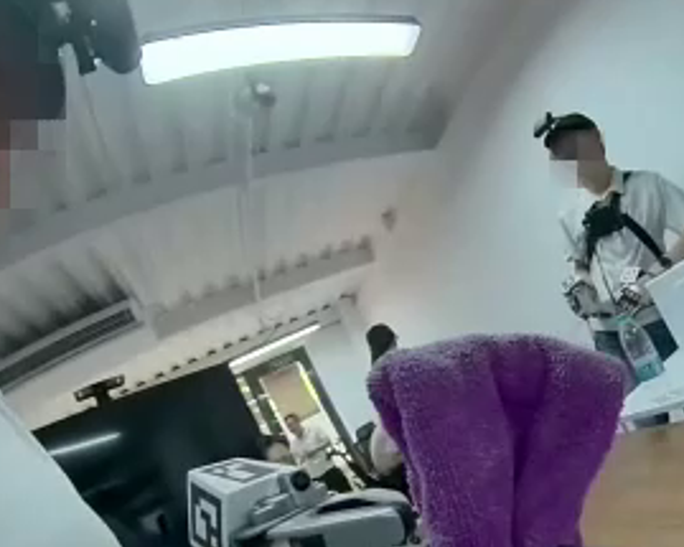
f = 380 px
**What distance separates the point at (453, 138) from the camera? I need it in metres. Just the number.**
3.00

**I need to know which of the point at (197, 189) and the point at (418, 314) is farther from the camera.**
point at (418, 314)

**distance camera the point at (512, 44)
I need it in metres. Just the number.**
2.25

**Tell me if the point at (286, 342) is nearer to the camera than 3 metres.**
No.

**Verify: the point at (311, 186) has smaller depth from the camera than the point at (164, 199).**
No.

